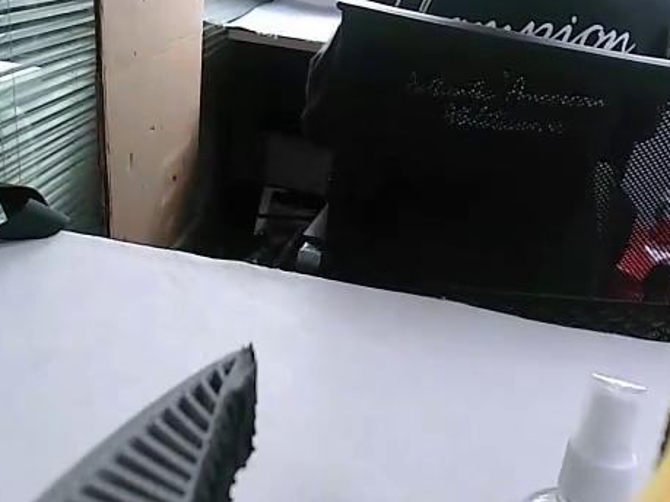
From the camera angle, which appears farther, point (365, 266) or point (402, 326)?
point (365, 266)

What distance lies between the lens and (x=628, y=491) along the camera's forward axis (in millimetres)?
229

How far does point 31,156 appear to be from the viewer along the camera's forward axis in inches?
35.35

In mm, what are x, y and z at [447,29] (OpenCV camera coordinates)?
(94, -184, 546)

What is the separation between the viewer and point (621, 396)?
220 millimetres

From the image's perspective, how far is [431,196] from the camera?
663 millimetres

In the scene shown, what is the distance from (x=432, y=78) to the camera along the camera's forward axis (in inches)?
22.76

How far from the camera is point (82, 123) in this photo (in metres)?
1.014

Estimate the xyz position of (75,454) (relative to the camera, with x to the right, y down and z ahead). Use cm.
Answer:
(-13.9, 10.9, 35.1)

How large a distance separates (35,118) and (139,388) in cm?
63.4

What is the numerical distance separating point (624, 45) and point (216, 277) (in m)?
0.636

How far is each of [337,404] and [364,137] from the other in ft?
1.001

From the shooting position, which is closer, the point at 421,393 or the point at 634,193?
the point at 421,393

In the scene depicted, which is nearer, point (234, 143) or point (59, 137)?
point (59, 137)

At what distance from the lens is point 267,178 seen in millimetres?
2021

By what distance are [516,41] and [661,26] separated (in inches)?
17.25

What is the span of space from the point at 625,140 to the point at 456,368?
277 millimetres

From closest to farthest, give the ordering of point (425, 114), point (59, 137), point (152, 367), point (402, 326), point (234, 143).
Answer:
point (152, 367) < point (402, 326) < point (425, 114) < point (59, 137) < point (234, 143)

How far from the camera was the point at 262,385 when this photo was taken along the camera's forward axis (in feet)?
1.375

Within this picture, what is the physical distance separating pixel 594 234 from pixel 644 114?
0.420ft

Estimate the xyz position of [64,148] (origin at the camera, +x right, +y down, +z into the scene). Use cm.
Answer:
(-40.9, -15.6, 97.6)

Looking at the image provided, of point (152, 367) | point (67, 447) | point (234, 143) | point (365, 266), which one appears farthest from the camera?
point (234, 143)

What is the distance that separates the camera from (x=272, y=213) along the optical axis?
2.017 meters
